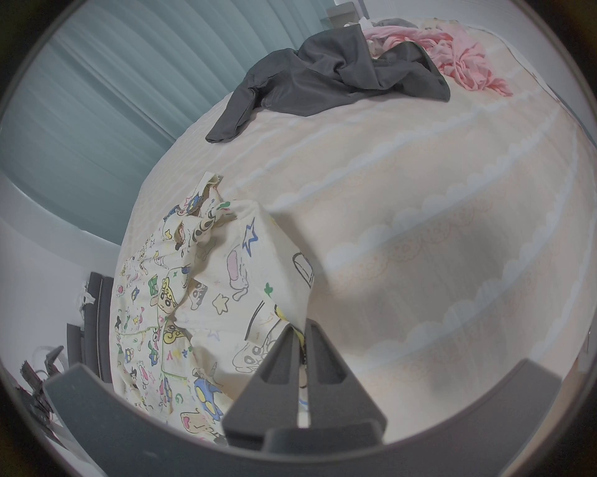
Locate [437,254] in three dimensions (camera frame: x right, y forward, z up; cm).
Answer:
(9.9, 9.2, -1.1)

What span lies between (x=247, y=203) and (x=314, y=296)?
9.4 centimetres

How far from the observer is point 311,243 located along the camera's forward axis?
136mm

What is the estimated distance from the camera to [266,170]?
0.663 ft

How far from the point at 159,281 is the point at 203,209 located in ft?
0.48

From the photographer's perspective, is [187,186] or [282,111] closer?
[282,111]

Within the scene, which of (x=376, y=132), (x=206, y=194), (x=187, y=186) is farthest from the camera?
(x=187, y=186)

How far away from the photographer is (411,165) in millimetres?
121

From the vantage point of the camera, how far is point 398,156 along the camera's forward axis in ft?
0.42

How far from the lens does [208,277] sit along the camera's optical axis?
15.3cm

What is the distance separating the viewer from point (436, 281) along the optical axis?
0.284 feet

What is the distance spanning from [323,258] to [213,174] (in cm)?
23.1

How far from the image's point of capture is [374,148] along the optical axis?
0.14 metres

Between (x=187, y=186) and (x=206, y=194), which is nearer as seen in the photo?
(x=206, y=194)

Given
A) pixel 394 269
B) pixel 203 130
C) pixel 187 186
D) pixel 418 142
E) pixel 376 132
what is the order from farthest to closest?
1. pixel 203 130
2. pixel 187 186
3. pixel 376 132
4. pixel 418 142
5. pixel 394 269

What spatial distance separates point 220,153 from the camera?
0.30 metres

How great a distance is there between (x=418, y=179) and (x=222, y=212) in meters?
0.18

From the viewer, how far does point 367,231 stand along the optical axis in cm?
12.0

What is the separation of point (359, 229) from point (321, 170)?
0.259 ft

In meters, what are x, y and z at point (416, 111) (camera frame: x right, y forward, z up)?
(0.148, 0.138, 0.159)

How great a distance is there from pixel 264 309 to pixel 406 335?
10.2 cm

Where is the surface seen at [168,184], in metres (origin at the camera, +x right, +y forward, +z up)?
(-0.425, 0.424, 0.176)

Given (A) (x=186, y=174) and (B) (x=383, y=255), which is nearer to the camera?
(B) (x=383, y=255)
